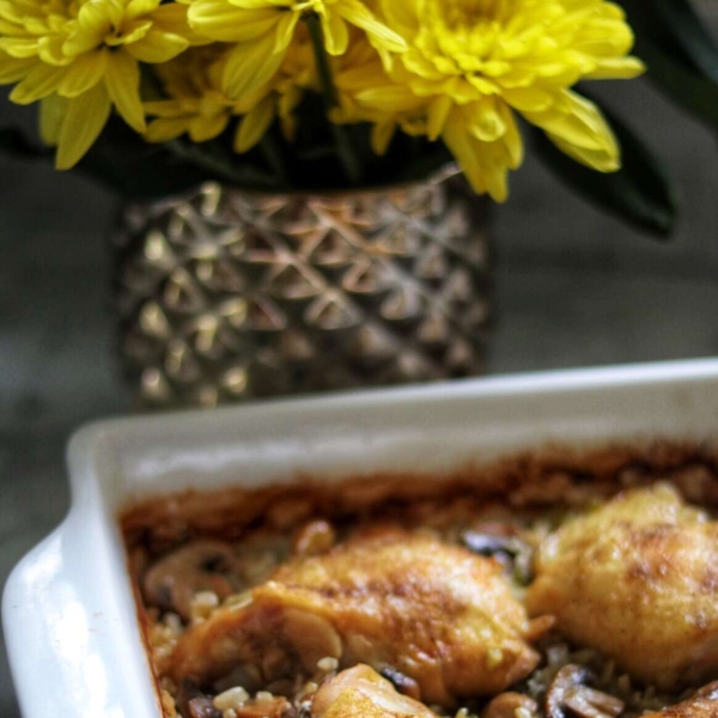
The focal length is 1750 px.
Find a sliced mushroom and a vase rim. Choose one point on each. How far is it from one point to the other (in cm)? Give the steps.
Sliced mushroom: pixel (189, 576), depth ~ 48.0 cm
Vase rim: pixel (308, 194), depth ~ 51.1 cm
Gap across the image ~ 11.2 cm
Depth gap = 51.1 - 48.0 = 3.1 cm
Straight-line distance = sqrt(gap across the image**2 + depth gap**2) = sqrt(11.2**2 + 3.1**2) = 11.6 cm
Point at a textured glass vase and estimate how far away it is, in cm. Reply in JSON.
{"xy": [302, 292], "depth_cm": 53.1}
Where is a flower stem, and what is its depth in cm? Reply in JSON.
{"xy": [332, 99], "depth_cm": 46.7}
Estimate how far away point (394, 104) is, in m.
0.451
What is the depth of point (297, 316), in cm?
53.4
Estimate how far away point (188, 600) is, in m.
0.474
